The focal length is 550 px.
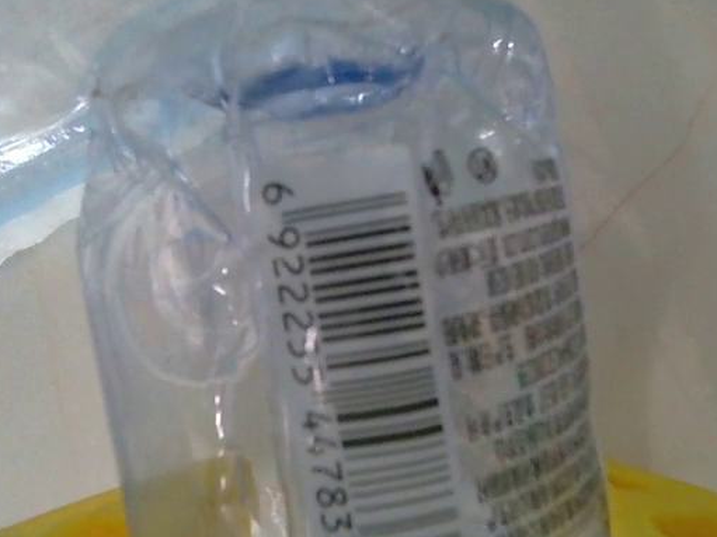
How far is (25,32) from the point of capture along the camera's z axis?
0.286ft

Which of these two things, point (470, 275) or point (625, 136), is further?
point (625, 136)

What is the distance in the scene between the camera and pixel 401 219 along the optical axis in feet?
0.196

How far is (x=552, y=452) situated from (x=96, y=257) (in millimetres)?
78

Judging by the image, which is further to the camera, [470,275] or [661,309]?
[661,309]

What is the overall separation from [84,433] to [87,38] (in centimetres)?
6.9

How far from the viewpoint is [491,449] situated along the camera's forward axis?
61mm

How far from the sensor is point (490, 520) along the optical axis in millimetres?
60

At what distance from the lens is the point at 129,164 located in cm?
9.0

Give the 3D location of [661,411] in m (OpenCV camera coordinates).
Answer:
(0.051, 0.024, 0.088)

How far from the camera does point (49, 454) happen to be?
107 millimetres

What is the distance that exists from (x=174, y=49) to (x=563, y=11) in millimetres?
59

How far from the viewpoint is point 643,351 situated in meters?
0.087

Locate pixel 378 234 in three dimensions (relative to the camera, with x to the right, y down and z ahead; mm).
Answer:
(2, -4, 59)

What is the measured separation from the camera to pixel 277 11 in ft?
0.268

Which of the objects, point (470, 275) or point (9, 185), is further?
point (9, 185)

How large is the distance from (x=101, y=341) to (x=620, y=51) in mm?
98

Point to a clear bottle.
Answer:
(366, 293)
